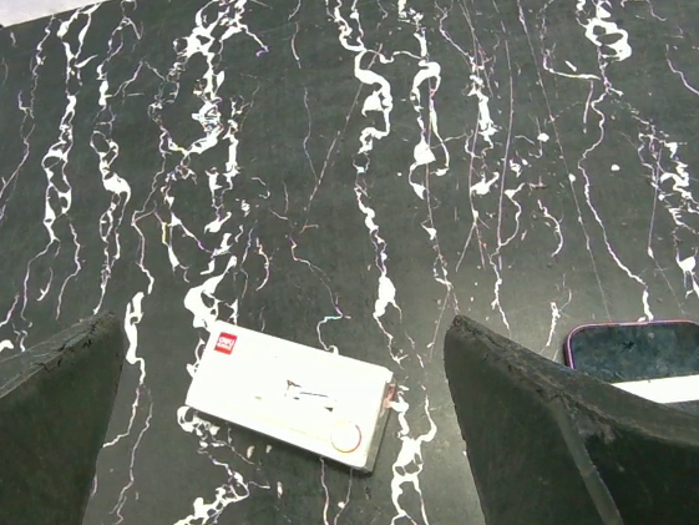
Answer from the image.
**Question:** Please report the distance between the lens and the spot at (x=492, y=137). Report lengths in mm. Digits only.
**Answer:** 386

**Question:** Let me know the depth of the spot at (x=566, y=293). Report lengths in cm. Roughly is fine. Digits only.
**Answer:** 33

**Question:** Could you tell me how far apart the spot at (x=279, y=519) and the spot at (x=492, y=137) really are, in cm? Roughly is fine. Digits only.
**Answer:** 28

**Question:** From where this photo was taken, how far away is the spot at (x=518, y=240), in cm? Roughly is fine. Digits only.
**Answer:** 35

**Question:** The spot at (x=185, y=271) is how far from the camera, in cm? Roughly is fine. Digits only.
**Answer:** 38

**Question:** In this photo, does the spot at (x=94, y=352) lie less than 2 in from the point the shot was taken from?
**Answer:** No.

